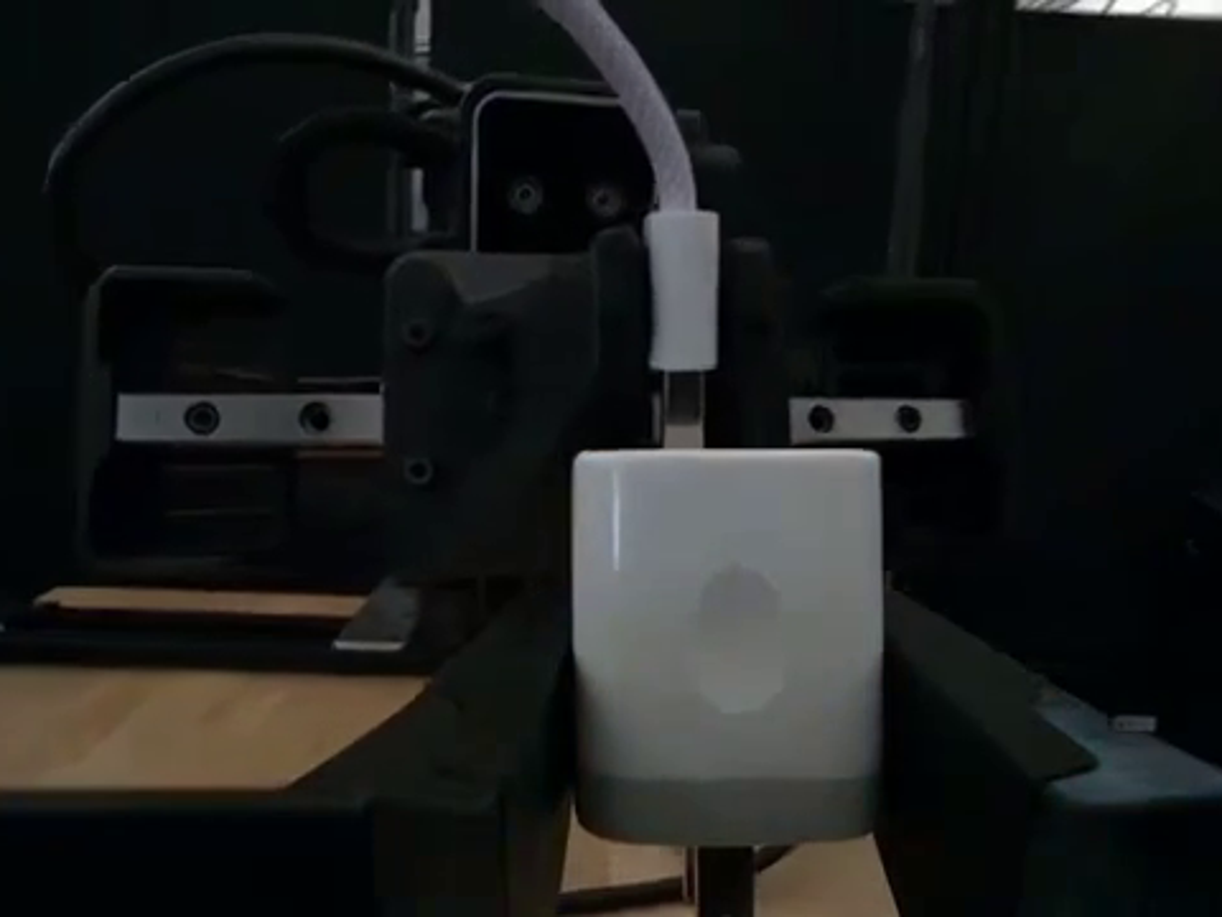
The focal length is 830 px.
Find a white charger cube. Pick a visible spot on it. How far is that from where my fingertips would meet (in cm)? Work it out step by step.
Where the fingertips would meet: at (701, 611), depth ≈ 11.0 cm
White charger cube: at (729, 635), depth ≈ 8.4 cm
Ahead = object depth - fingertip depth = 8.4 - 11.0 = -2.6 cm
Right of the fingertips ≈ 0.0 cm
Down from the fingertips ≈ -0.2 cm
Straight-line distance = √(ahead² + right² + down²) = √((-2.6)² + 0.0² + (-0.2)²) = 2.6 cm
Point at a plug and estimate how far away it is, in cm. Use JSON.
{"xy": [678, 281], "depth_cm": 9.9}
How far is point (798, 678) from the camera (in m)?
0.08
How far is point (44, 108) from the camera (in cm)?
101.3
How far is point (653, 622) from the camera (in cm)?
8.4
